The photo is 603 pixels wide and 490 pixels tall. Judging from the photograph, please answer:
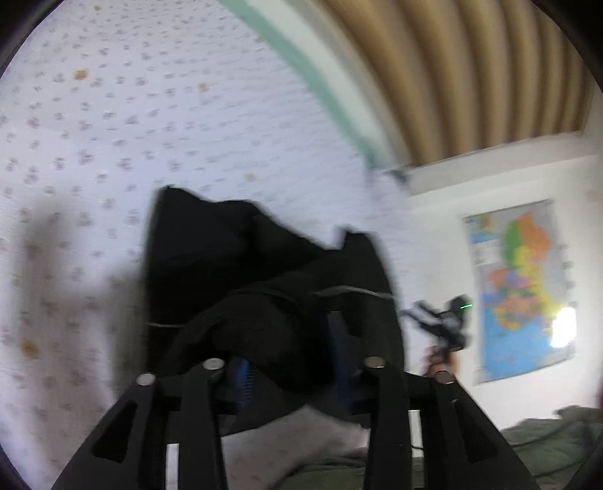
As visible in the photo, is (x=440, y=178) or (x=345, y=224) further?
(x=440, y=178)

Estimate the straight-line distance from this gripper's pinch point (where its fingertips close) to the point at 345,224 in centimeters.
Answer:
62.5

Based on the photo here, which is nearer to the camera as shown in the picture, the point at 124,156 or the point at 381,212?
the point at 124,156

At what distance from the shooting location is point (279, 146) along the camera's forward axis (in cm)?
52.1

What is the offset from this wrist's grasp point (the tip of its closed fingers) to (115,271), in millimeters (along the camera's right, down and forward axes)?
(-211, -17, 76)

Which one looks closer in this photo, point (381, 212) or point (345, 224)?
point (345, 224)

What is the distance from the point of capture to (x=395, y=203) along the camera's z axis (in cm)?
100.1

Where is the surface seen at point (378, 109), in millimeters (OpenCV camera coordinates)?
(313, -574, 745)

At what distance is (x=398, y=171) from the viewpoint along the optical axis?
1.114 metres

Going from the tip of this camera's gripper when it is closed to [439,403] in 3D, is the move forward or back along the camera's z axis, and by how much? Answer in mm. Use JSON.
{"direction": "back", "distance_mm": 79}

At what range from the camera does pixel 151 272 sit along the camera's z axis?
0.241 meters

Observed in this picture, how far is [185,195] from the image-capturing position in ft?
0.949

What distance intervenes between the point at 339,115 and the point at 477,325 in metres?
1.222

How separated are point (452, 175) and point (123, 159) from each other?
129.3 cm

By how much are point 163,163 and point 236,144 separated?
0.173 m

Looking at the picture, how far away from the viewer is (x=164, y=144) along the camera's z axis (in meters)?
0.279

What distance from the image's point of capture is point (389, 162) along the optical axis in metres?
1.065

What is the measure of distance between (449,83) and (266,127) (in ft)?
2.411

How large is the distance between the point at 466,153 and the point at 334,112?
75.3 cm

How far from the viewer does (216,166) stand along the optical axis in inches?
14.40

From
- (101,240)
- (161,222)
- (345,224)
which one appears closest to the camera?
(101,240)

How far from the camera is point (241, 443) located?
0.258 m

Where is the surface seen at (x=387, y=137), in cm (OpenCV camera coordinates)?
(39.7, -52.6, 88.8)

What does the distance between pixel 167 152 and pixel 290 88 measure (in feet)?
1.663

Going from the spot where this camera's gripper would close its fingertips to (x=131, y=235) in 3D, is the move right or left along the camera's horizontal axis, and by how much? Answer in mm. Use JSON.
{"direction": "left", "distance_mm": 202}

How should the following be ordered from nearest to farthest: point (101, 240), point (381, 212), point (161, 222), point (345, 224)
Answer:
point (101, 240), point (161, 222), point (345, 224), point (381, 212)

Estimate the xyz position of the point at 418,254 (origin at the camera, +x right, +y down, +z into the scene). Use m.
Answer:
(0.635, -0.006, 1.128)
